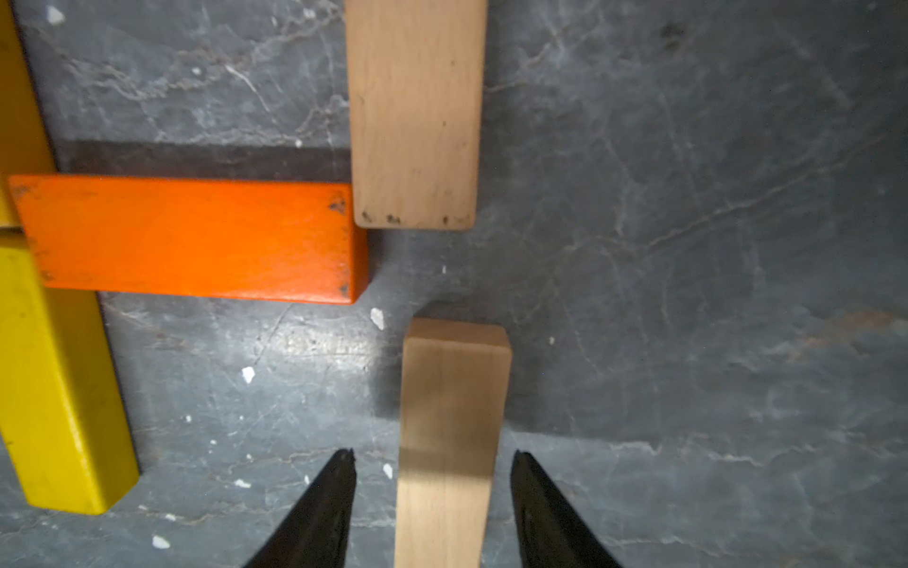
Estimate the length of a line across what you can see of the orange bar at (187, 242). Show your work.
Physical size ≈ 3.0 cm
Endpoints: (186, 295), (190, 179)
Size in pixels = √((190 − 186)² + (295 − 179)²) = 116 px
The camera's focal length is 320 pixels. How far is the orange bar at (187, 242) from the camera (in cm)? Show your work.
Distance from the camera = focal length × physical size / size in pixels = 320 × 3.0 / 116 = 8.3 cm
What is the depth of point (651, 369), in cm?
9.9
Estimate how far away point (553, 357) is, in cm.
10.0
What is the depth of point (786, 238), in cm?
8.5
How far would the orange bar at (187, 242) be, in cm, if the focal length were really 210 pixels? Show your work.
Distance from the camera = focal length × physical size / size in pixels = 210 × 3.0 / 116 = 5.4 cm
